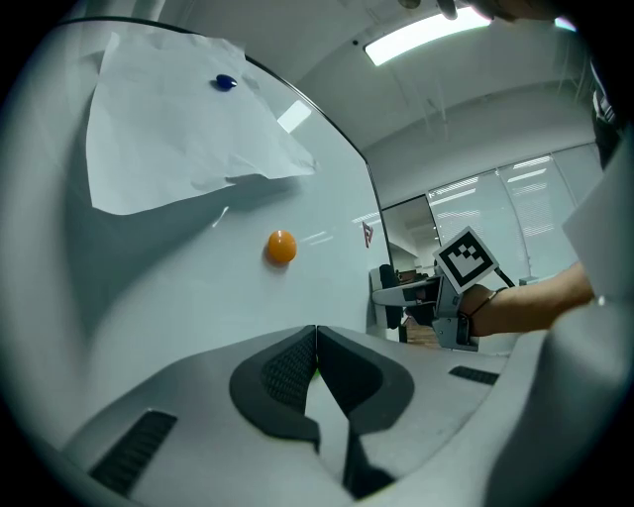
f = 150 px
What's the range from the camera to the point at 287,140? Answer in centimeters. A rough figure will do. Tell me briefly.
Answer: From the viewpoint of this photo, the point at 287,140 is 16 cm away.
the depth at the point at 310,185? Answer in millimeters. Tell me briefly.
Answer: Seen from the camera, the point at 310,185 lies at a depth of 195 mm.
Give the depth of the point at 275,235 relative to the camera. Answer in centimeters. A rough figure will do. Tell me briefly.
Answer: The z-distance from the camera to the point at 275,235 is 13 cm.
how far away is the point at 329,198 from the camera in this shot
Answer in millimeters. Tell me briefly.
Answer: The depth of the point at 329,198 is 223 mm.
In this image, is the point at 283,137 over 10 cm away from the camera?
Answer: yes
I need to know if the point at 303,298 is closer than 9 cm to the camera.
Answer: no
